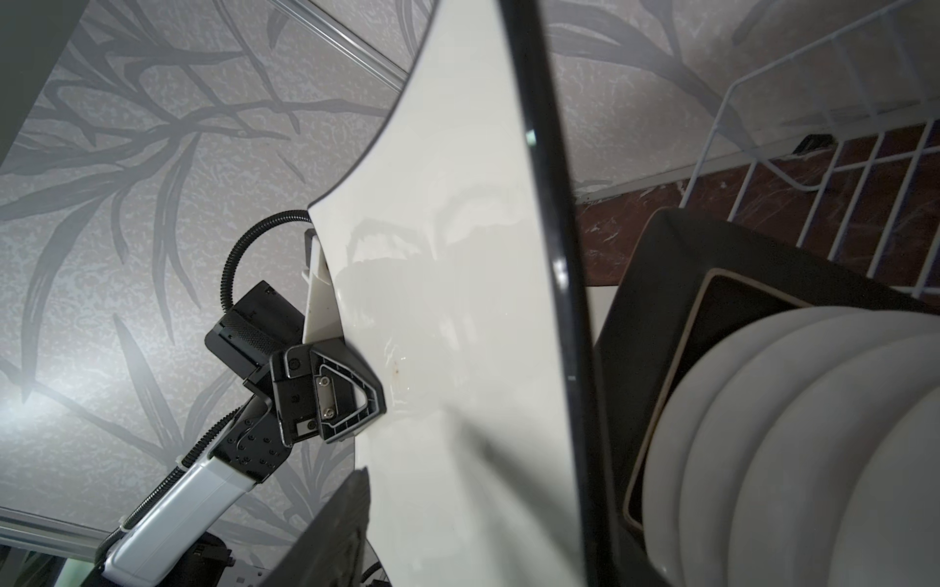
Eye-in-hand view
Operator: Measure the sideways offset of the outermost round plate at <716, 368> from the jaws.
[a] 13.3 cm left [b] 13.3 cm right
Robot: b
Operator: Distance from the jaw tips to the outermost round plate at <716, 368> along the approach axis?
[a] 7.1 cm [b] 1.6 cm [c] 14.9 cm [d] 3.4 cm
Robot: a
